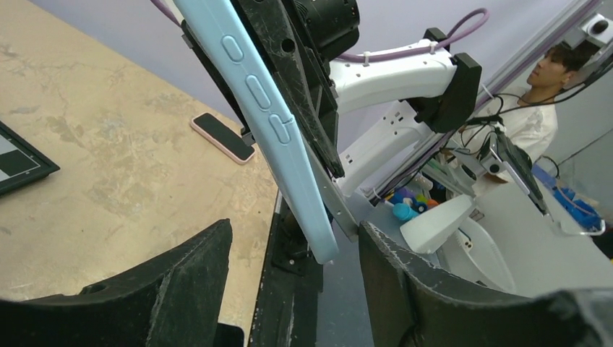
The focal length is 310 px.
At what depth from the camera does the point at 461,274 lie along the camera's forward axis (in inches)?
39.08

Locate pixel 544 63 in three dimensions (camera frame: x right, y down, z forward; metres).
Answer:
(1.105, -0.531, 1.453)

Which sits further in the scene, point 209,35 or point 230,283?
point 230,283

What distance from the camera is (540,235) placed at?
86.24 inches

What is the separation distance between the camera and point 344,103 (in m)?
0.37

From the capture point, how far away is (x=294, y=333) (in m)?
0.49

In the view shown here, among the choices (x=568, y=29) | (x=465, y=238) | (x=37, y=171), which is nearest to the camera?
(x=37, y=171)

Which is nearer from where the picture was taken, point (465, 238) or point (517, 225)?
point (465, 238)

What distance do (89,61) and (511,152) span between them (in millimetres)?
922

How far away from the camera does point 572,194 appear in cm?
246.0

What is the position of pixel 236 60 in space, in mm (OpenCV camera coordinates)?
(-21, -33, 87)

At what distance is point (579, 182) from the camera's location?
100.50 inches

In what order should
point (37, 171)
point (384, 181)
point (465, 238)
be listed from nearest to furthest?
1. point (37, 171)
2. point (384, 181)
3. point (465, 238)

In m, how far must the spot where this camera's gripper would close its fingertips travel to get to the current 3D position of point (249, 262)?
0.42

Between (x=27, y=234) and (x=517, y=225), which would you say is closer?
(x=27, y=234)

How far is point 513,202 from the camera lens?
2.44 metres

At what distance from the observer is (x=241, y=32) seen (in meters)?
0.08

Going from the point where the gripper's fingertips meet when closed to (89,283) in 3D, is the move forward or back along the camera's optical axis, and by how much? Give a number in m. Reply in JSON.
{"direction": "forward", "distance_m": 0.228}

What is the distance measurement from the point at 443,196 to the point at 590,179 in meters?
2.07

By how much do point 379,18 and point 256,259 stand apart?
552 millimetres

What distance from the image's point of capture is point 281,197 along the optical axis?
0.70 metres

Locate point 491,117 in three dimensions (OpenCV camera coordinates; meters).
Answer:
(0.428, -0.140, 0.733)

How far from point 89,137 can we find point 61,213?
0.516ft

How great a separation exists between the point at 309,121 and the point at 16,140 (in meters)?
0.47

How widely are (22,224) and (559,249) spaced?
2669 mm

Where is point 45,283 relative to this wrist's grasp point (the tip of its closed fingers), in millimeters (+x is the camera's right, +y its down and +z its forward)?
(-297, 98, 204)

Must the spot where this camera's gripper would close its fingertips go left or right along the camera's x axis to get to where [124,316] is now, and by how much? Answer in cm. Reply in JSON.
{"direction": "left", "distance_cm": 3.0}
